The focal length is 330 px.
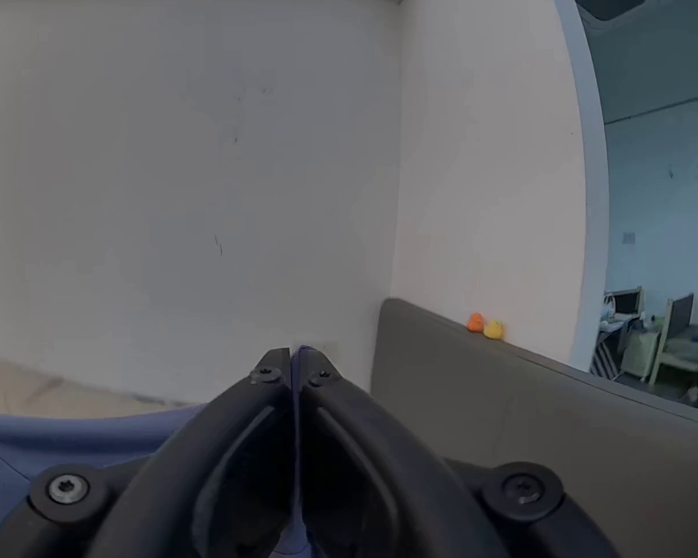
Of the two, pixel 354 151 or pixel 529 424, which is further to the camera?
pixel 354 151

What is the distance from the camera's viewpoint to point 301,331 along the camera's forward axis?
4.065 ft

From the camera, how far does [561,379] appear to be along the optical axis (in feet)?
1.761

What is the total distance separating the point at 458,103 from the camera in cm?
91.9

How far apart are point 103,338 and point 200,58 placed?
1180 mm

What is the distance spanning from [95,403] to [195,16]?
163.7 cm

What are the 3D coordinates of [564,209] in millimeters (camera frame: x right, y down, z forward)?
(455, -121, 584)

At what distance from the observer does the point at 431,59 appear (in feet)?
3.415

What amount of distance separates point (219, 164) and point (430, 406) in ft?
3.510

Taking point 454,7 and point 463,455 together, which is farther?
point 454,7

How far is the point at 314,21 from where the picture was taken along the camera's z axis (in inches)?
43.00

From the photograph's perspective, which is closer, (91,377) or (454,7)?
(454,7)

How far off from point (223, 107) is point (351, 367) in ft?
3.764

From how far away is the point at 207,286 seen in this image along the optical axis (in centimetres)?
110.9

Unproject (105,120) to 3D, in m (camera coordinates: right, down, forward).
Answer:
(-0.920, -0.575, 0.889)

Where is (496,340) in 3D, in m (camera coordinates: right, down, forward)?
(0.361, 0.160, 0.755)

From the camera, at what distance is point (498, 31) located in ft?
2.246

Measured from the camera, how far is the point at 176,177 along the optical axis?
101.8 centimetres

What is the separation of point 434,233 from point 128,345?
1183 millimetres

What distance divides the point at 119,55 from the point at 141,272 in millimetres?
902

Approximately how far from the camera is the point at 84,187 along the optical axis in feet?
2.965
